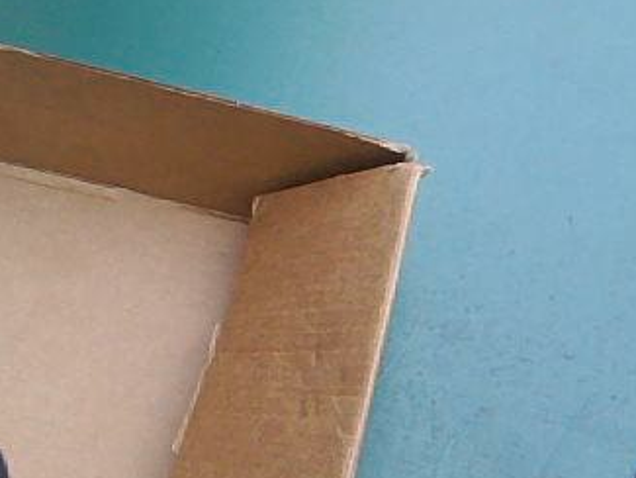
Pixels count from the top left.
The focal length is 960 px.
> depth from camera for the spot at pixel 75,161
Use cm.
44.1 centimetres
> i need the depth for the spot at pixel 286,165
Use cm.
40.0 centimetres
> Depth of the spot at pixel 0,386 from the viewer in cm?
41.8 centimetres
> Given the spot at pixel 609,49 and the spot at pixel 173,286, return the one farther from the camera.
the spot at pixel 609,49
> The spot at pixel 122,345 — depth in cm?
42.7 centimetres
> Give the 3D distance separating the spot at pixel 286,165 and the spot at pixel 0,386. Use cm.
15.7 centimetres
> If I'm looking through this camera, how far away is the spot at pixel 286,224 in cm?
41.4 centimetres
